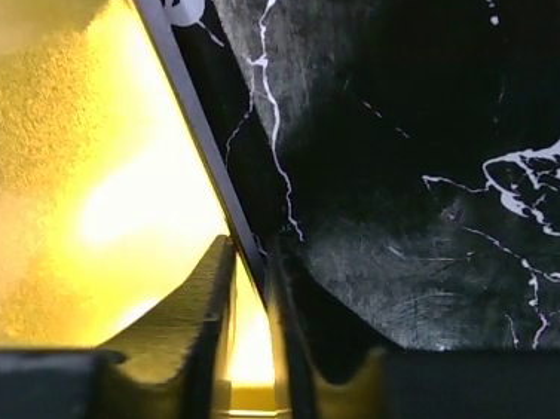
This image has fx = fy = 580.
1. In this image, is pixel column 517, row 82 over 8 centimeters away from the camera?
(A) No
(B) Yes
B
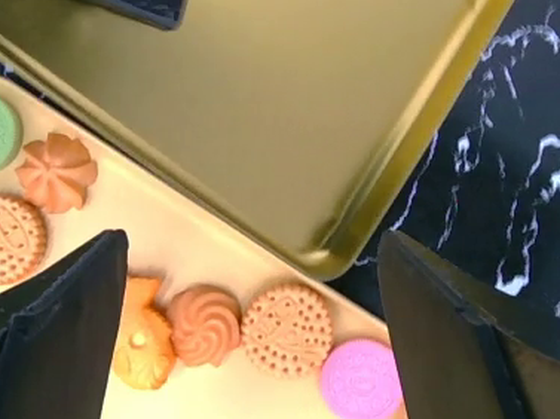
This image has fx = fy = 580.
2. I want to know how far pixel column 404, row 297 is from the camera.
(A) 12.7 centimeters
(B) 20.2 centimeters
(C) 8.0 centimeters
A
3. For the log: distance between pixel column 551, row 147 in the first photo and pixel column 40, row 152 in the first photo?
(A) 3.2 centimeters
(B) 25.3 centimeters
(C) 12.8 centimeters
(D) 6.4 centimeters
C
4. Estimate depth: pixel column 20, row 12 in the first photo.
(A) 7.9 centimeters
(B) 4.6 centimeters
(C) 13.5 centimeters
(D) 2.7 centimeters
C
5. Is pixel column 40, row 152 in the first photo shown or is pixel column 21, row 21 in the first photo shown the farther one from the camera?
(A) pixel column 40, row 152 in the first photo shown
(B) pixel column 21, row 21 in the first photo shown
A
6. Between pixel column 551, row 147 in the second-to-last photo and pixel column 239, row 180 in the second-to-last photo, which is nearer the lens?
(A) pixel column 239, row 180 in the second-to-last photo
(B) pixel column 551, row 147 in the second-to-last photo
B
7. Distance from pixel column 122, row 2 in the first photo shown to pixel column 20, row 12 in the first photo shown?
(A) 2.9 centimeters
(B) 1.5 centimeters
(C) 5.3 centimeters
A
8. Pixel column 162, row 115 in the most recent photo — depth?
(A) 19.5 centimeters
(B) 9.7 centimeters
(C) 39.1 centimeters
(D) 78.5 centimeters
A
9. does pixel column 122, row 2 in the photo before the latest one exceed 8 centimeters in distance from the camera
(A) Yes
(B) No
A
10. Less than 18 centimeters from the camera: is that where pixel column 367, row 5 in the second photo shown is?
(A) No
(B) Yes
A
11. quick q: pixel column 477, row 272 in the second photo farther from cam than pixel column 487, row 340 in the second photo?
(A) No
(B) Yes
B
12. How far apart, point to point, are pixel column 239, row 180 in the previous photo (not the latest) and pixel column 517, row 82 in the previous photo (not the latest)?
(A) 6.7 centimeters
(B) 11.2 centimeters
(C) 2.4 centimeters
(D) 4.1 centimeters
A
